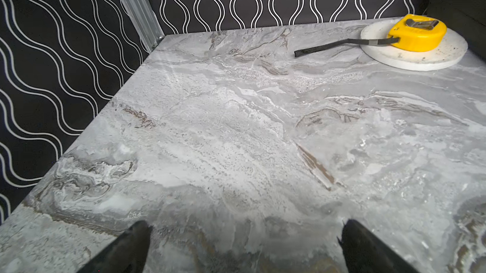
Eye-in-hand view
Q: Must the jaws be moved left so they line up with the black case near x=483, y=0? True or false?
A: False.
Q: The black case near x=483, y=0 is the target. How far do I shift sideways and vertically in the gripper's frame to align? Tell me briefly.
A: It's 285 millimetres right and 100 millimetres up.
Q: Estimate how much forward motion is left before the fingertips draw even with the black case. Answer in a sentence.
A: Along where the gripper points, the separation between its tips and the black case is 213 millimetres.
